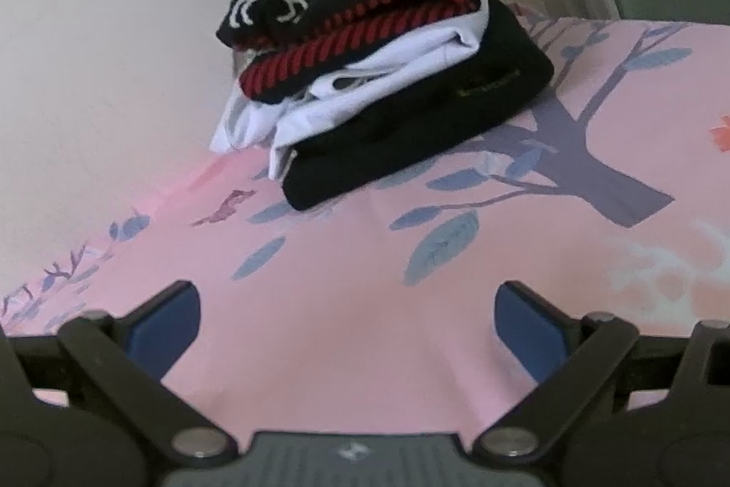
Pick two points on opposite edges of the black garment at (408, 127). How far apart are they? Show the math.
Physical span ≈ 17.4 cm
Edge pixels: (302, 209), (528, 35)
Apparent span = sqrt((528 - 302)^2 + (209 - 35)^2) = 285 px
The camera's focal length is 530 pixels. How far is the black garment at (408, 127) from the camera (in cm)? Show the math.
Distance from the camera = focal length * physical span / apparent span = 530 * 17.4 / 285 = 32.4 cm
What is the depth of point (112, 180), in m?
0.519
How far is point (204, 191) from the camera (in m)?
0.510
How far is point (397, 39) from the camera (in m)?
0.299
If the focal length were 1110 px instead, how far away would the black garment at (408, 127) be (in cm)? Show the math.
Distance from the camera = focal length * physical span / apparent span = 1110 * 17.4 / 285 = 67.8 cm
